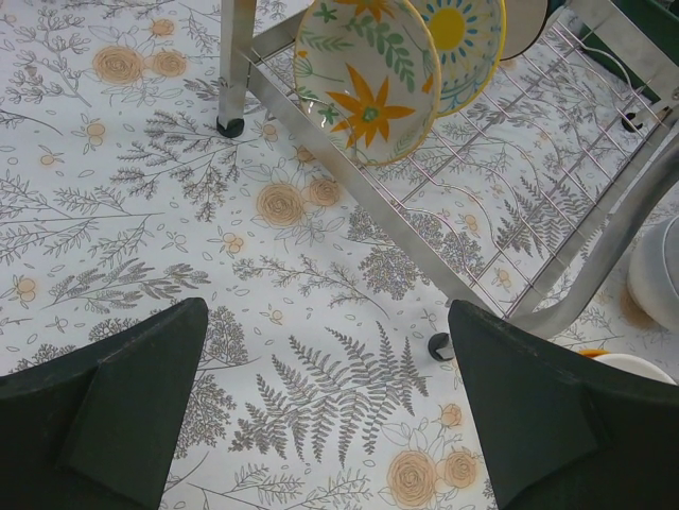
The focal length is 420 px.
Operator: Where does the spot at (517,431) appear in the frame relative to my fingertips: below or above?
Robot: below
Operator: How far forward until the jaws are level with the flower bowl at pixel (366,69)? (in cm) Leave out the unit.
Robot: 24.2
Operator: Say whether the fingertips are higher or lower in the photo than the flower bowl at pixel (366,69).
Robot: lower
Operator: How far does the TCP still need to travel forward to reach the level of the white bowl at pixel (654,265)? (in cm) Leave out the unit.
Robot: 14.6
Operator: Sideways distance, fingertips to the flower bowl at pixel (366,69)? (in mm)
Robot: right by 28
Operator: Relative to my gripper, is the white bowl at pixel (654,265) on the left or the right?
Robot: right
